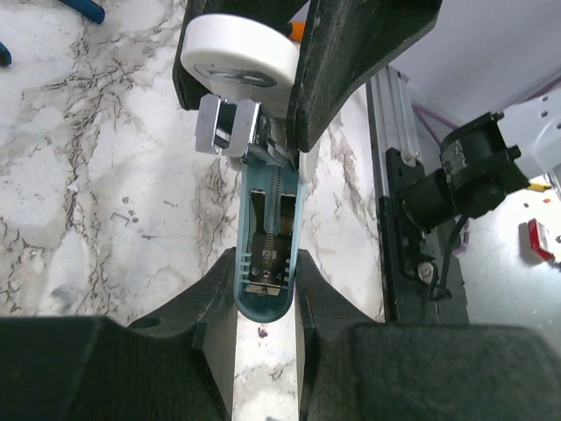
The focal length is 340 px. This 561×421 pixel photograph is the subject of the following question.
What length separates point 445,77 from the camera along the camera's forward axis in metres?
0.619

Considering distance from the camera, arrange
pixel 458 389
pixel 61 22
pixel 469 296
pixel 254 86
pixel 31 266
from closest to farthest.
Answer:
pixel 458 389 → pixel 254 86 → pixel 31 266 → pixel 61 22 → pixel 469 296

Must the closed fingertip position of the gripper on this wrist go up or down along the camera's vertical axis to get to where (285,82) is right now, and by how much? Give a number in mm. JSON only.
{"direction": "up", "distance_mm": 49}

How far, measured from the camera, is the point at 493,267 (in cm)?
50.8

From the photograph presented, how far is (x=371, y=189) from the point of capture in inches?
17.55

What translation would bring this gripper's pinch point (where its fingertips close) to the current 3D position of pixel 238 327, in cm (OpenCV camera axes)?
(-2.9, 7.2, 12.9)

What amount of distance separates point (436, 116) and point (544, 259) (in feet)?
1.052

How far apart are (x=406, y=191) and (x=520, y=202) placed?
372 mm

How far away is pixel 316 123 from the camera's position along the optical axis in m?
0.082

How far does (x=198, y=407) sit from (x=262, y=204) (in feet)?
0.224

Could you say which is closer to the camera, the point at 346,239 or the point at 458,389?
the point at 458,389

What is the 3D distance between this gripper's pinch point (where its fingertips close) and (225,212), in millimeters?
177

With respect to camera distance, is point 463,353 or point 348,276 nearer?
point 463,353

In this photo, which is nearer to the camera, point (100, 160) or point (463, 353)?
point (463, 353)

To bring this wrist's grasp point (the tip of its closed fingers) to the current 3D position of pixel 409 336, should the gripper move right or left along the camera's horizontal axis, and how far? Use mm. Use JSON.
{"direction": "right", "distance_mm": 19}

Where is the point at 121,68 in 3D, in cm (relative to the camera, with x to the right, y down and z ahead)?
(-15.7, -14.1, 33.0)

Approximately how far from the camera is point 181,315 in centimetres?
8.0

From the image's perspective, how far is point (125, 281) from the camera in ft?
0.820

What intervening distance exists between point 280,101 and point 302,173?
1.28 inches

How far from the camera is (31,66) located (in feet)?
0.934

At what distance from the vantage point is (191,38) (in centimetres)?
7.3

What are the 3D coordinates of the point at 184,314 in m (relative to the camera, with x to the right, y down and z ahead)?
(-0.023, 0.023, 0.080)

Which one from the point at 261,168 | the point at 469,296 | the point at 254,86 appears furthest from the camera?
the point at 469,296

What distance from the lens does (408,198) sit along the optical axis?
1.437 feet

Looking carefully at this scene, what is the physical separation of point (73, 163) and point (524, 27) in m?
0.647

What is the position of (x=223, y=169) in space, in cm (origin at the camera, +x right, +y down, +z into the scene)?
(-6.0, -4.4, 33.9)

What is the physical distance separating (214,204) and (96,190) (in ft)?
0.317
